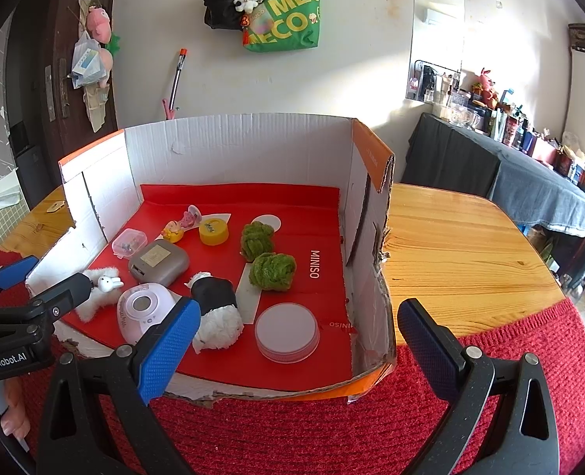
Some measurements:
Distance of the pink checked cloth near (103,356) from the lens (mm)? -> I can't see the pink checked cloth here.
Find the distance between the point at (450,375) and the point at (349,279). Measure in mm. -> About 144 millimetres
